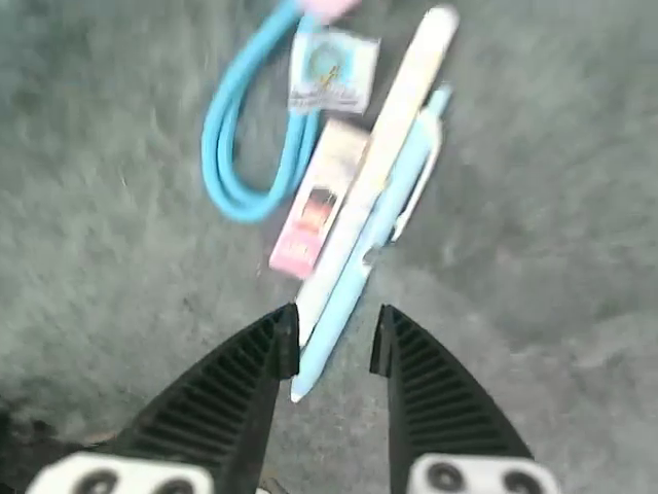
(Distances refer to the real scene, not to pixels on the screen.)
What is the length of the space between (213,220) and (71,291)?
0.068 meters

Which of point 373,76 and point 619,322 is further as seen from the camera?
point 619,322

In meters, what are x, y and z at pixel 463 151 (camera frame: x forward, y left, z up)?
(0.180, -0.048, 0.037)

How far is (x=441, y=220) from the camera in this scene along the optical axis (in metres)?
0.188

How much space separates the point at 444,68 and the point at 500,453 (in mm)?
137

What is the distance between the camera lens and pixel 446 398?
0.312 ft

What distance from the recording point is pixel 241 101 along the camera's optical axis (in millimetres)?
171

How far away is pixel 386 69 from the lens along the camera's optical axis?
17.1cm

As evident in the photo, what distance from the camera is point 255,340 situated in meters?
0.115

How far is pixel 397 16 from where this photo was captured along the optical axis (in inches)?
6.54

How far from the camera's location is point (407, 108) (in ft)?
0.556

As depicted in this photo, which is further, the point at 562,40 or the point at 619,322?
the point at 619,322

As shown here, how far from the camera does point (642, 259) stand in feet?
0.643

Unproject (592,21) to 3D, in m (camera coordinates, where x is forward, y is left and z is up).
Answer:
(0.169, -0.093, 0.083)

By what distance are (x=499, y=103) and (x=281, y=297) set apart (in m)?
0.116

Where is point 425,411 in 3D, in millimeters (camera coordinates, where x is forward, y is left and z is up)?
(92, -17, -32)

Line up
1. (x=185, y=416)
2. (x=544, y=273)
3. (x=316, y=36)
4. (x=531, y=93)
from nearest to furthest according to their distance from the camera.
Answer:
(x=185, y=416), (x=316, y=36), (x=531, y=93), (x=544, y=273)

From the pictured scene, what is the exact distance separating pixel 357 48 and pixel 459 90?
1.69 inches

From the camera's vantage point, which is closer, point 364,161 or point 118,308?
point 364,161

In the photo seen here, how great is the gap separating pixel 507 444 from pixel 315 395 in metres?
0.140

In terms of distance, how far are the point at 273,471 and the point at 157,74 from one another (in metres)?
0.183

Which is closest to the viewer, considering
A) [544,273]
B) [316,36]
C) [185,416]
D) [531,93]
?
[185,416]

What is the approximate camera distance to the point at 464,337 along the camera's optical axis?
0.672 feet
